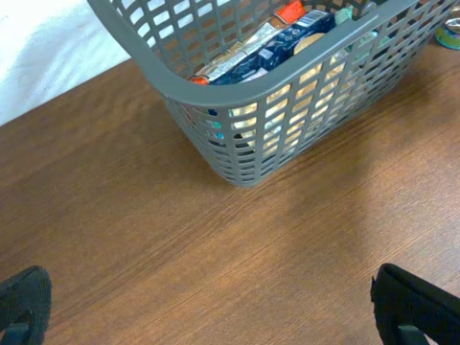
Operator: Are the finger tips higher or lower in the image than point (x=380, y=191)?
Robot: Lower.
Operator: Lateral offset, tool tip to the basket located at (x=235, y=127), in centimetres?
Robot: Right 1.3 cm.
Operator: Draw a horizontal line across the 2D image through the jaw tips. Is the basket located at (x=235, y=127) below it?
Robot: No.
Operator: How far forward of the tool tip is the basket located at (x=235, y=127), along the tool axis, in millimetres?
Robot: Approximately 210 mm.
